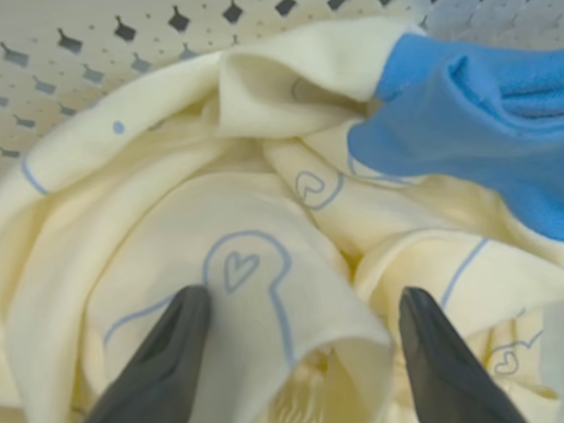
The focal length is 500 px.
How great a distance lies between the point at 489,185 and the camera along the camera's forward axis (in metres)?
0.108

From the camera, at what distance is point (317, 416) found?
12.8 cm

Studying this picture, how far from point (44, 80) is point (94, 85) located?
0.010m

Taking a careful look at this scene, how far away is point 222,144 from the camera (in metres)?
0.125

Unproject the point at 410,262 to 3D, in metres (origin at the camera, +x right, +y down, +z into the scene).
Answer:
(0.030, 0.012, 0.115)

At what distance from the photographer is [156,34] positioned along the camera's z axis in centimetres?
10.3

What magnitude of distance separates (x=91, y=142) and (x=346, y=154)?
5.8cm

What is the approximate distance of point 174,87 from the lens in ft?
0.374

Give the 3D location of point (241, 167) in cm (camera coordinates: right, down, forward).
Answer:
(-1.0, -1.1, 12.9)

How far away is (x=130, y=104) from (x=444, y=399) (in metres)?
0.089

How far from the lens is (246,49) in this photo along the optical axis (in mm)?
104

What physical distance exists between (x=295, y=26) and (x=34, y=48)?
0.052 metres

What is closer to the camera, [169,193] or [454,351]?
[454,351]

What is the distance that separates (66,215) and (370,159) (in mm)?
74

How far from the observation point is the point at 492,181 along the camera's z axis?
0.106 metres

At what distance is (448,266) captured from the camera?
114 mm

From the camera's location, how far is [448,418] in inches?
3.04

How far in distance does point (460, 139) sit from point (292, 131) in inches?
1.56

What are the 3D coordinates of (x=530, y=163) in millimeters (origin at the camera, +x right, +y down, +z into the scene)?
(51, -10, 101)

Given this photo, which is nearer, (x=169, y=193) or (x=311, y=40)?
(x=311, y=40)
